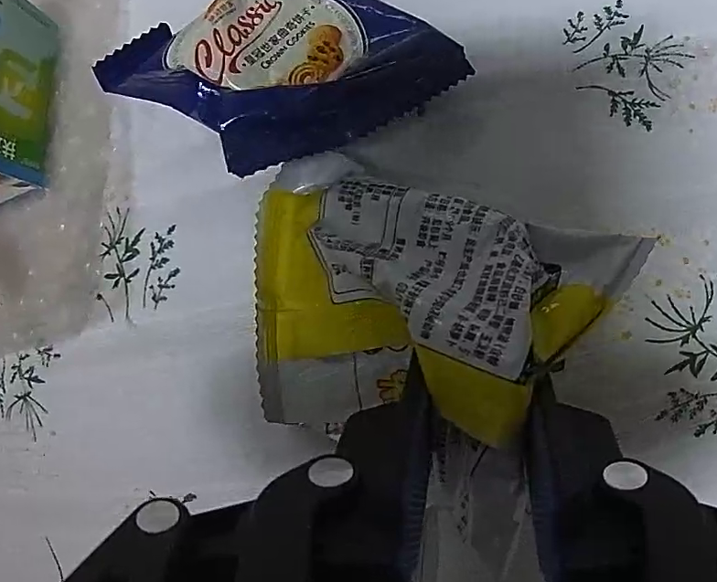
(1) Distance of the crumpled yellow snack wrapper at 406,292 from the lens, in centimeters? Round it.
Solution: 11
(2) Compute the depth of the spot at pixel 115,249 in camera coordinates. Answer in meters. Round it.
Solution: 0.17
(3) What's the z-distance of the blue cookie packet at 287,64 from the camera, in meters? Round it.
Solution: 0.14
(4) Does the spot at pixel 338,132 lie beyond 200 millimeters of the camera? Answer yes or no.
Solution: no
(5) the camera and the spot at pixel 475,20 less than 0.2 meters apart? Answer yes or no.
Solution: yes
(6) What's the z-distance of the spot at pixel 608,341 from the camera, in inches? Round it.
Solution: 5
